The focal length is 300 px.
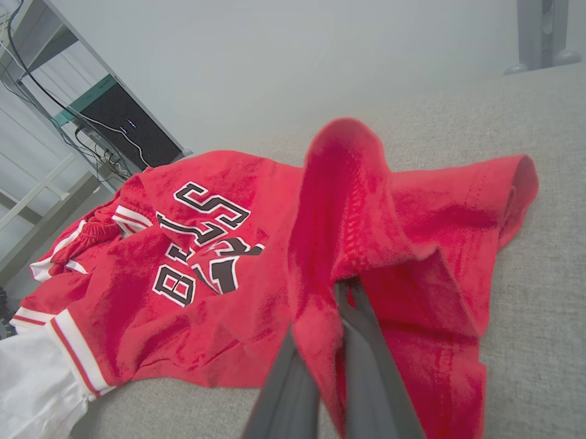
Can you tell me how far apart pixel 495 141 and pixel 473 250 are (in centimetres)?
11.2

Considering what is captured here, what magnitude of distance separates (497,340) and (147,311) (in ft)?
0.820

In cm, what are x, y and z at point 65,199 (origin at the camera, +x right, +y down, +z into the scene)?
(-143.4, -12.3, 206.4)

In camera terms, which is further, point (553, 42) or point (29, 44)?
point (29, 44)

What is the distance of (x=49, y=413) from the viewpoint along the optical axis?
0.677 feet

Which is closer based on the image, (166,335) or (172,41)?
(166,335)

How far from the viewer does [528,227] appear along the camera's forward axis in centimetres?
14.1

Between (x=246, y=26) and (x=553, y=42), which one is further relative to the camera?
(x=246, y=26)

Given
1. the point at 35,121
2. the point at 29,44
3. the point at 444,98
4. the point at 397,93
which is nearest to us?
the point at 444,98

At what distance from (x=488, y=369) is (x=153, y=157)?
170.6cm

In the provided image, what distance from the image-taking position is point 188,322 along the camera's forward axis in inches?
8.42

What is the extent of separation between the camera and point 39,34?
0.957 m

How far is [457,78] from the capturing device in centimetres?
52.1

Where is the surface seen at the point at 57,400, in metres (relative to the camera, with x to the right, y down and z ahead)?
(-0.164, 0.126, 0.212)

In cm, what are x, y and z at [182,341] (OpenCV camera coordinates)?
(-7.5, 8.4, 20.8)

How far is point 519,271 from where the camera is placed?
0.129 meters

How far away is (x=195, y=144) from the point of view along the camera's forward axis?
3.352ft

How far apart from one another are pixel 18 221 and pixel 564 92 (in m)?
2.534

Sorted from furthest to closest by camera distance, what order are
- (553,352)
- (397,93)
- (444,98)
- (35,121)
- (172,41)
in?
(35,121) → (172,41) → (397,93) → (444,98) → (553,352)

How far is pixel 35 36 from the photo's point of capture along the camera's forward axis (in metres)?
0.957

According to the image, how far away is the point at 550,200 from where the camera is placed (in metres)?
0.145

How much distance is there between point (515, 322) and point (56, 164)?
2.535 meters

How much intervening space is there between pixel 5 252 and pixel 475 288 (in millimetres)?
2525
